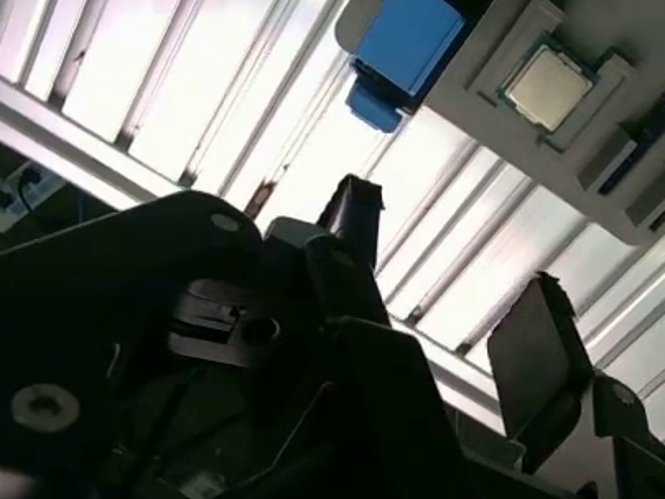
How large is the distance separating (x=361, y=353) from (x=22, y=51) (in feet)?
1.16

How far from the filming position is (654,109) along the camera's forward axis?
0.32 meters

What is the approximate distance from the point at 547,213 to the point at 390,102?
0.678ft

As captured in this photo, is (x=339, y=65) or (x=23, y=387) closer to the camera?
(x=23, y=387)

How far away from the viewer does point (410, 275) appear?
40.1 centimetres

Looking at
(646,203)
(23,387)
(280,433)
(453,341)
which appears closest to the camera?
(23,387)

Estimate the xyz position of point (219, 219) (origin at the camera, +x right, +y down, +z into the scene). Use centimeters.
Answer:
(-1.8, -0.5, 10.7)

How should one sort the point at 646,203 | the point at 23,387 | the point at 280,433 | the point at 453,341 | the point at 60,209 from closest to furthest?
the point at 23,387, the point at 280,433, the point at 646,203, the point at 453,341, the point at 60,209

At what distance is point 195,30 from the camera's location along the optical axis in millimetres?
356

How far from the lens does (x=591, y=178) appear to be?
0.33m

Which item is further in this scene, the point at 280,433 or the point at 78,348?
the point at 280,433

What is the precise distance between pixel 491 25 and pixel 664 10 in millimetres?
83

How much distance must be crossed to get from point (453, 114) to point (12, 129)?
247mm

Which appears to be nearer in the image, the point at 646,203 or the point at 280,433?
the point at 280,433

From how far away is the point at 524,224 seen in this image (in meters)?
0.37

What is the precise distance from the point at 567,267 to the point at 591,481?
0.31 m

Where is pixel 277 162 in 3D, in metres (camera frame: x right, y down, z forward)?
(-0.030, -0.049, 0.383)

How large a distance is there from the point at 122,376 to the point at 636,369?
40.2cm

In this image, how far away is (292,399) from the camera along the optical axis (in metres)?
0.10

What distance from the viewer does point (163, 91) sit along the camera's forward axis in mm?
373

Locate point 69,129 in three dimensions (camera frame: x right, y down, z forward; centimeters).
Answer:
(-14.6, -6.7, 39.0)

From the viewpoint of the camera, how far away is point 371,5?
0.32 meters

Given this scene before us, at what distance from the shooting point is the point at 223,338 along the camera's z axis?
0.10 m
